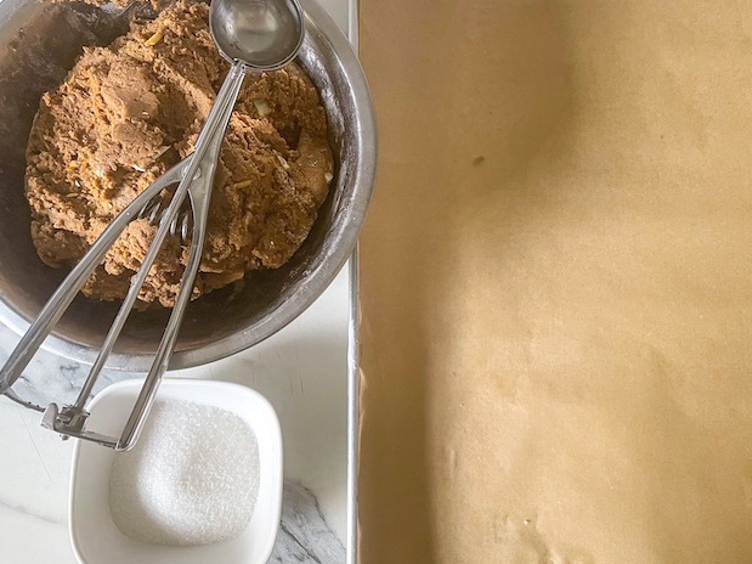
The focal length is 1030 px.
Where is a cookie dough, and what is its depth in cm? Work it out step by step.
Pixel: (152, 136)
Edges: (28, 151), (332, 163)
Span in the image = sqrt((332 - 28)^2 + (163 - 151)^2) = 304 px
Actual span ≈ 13.7 cm
Depth = focal length * actual span / span in the image = 1030 * 13.7 / 304 = 46.4 cm
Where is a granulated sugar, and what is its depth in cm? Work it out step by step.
Pixel: (186, 477)
Edges: (120, 530), (249, 427)
Span in the image = sqrt((249 - 120)^2 + (530 - 427)^2) = 165 px
Actual span ≈ 8.1 cm
Depth = focal length * actual span / span in the image = 1030 * 8.1 / 165 = 50.6 cm
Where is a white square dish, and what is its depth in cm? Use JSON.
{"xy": [158, 558], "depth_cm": 49.3}
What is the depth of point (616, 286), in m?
0.49
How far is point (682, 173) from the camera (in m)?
0.50
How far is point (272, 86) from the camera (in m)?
0.47
